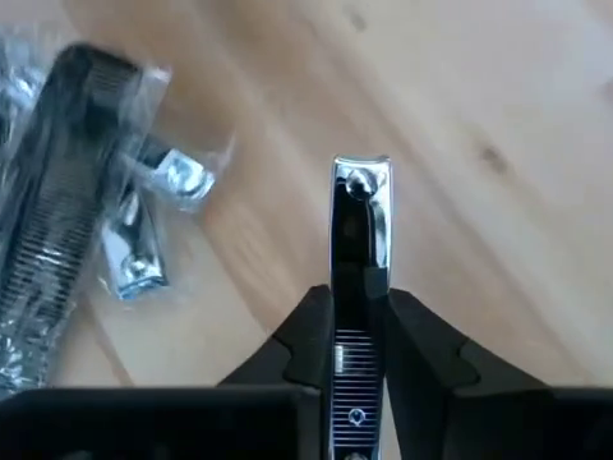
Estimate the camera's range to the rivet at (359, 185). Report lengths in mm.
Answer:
It's roughly 101 mm from the lens.
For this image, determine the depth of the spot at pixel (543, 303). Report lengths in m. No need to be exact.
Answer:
Roughly 0.14 m.
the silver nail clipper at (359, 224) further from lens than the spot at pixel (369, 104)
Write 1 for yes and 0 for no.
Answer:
0
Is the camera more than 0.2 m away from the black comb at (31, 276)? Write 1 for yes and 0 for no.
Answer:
0
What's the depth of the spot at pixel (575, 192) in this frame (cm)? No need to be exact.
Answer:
Close to 15 cm.
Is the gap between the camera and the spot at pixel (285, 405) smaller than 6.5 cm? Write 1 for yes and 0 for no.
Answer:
1
